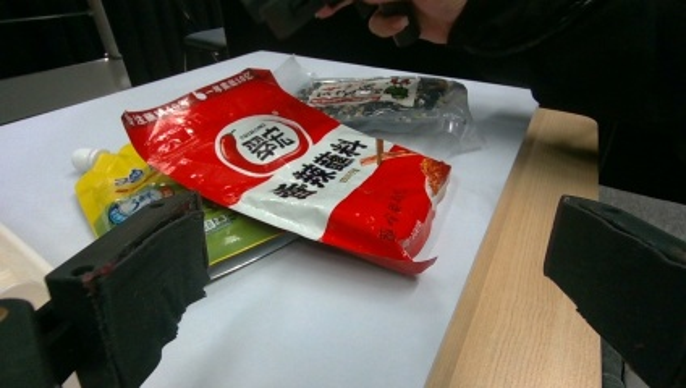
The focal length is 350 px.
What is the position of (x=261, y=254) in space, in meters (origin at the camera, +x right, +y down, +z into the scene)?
(-0.050, 0.037, 0.215)

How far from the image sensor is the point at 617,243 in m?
0.072

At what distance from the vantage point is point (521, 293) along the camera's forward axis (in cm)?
21.9

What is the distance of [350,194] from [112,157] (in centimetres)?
21.2

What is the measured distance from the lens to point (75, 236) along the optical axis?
23.3 centimetres

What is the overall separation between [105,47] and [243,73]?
159.9 cm

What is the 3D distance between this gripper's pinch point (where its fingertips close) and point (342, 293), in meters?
0.096

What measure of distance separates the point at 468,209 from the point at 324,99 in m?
0.205

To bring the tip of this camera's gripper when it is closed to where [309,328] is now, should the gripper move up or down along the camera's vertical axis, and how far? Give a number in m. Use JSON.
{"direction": "down", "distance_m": 0.061}

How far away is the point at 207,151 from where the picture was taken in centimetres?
24.4

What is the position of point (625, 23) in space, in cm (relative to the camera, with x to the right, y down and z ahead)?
(21.2, -12.9, 26.3)

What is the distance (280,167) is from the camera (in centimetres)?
25.3

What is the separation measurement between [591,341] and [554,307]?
24 mm

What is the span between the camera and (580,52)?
284 mm

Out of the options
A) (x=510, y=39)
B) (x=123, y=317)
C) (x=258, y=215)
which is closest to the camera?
(x=123, y=317)

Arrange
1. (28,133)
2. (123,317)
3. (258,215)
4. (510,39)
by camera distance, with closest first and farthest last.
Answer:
(123,317)
(258,215)
(510,39)
(28,133)

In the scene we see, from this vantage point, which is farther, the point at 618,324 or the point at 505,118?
the point at 505,118

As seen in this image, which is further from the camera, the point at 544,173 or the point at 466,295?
the point at 544,173

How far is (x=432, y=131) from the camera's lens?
34.3cm

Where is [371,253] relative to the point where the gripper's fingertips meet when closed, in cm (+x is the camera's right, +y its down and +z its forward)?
(0.6, 2.6, 8.5)

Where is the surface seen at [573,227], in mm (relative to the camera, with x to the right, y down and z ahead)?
(55, 8, 83)

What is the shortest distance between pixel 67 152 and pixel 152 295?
354 mm

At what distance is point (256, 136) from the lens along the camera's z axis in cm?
27.6

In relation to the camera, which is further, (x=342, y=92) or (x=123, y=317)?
(x=342, y=92)

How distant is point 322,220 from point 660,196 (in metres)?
1.372

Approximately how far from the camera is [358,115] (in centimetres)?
34.5

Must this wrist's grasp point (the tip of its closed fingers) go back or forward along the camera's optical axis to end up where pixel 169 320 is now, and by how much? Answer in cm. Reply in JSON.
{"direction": "back", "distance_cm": 4.0}
